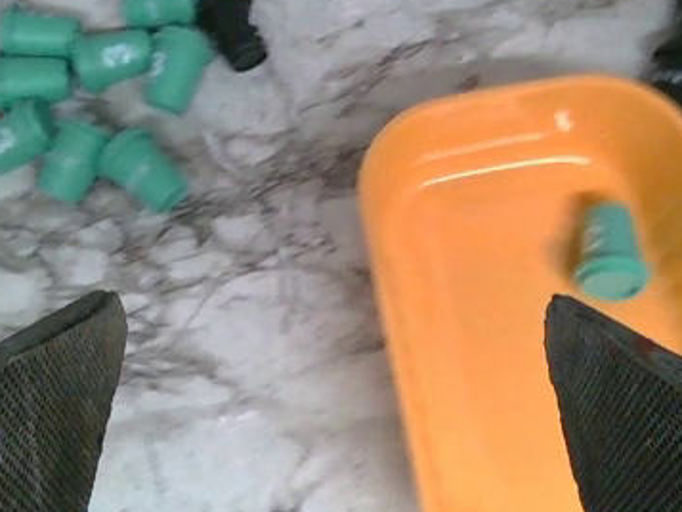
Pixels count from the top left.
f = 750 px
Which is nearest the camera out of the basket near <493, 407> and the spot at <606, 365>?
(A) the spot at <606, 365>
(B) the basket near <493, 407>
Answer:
A
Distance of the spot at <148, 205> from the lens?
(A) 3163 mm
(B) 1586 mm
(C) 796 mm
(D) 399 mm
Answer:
D
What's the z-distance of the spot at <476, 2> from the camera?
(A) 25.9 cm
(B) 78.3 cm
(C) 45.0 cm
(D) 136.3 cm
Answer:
C
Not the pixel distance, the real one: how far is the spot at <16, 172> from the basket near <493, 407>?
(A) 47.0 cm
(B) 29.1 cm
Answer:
B
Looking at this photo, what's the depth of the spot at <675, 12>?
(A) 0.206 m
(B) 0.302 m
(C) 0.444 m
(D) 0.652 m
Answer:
C
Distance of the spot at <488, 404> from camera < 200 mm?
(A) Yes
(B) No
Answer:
B
